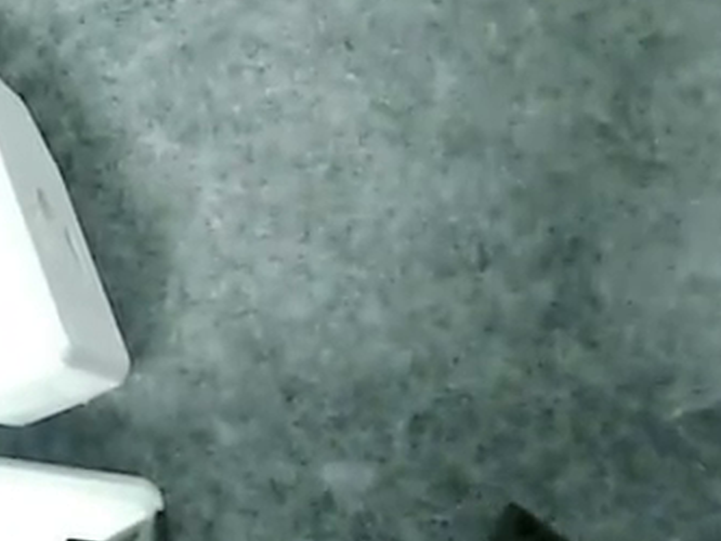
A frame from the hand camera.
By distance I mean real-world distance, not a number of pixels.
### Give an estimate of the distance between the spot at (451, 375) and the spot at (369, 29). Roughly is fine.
56 mm

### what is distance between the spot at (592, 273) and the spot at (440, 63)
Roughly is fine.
40 mm

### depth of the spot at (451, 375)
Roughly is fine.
152 mm

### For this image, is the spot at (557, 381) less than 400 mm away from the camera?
yep

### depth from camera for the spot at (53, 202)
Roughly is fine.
136 mm

